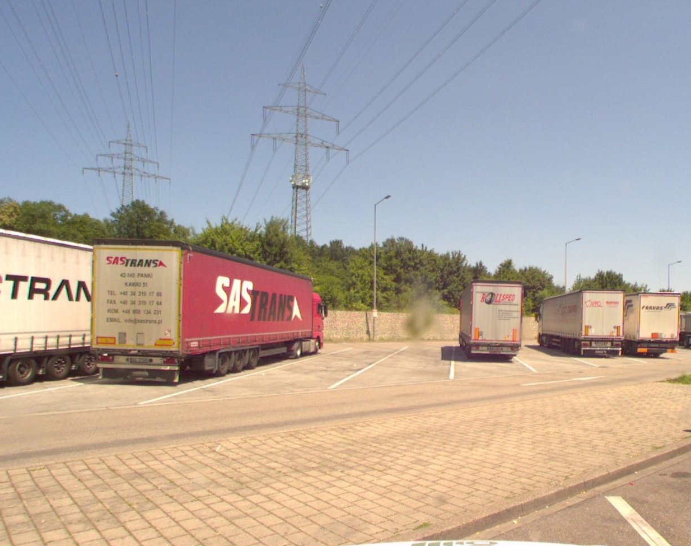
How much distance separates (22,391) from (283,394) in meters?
6.51

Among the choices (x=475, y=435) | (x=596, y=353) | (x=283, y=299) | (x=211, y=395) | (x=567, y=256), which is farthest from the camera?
(x=567, y=256)

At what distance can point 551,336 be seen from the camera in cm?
4008

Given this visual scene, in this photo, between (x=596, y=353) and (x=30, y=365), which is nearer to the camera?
(x=30, y=365)

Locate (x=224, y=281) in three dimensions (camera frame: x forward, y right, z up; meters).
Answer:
(18.87, -3.76, -0.36)

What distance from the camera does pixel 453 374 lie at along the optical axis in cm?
1992

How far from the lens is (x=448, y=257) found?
60075mm

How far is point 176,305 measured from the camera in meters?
15.8

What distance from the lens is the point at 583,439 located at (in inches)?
260

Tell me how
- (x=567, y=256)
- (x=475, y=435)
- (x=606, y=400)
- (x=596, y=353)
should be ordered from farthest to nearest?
(x=567, y=256)
(x=596, y=353)
(x=606, y=400)
(x=475, y=435)

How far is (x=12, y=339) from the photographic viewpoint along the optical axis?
1604cm

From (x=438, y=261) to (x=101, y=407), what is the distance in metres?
49.4

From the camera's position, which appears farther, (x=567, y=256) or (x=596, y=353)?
(x=567, y=256)

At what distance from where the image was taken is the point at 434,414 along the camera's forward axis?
8.92 meters

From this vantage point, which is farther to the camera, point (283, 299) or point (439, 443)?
point (283, 299)

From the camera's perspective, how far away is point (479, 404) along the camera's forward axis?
10968 mm

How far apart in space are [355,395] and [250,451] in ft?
24.1

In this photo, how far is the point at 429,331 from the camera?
173 feet

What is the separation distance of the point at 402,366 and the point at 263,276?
6.79 m

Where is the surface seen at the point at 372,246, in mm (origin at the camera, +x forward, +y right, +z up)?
(57803, 3264, 2607)

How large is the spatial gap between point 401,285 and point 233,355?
123 feet

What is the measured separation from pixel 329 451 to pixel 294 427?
7.85 ft

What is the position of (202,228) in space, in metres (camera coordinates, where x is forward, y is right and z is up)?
(46.00, -10.61, 3.19)
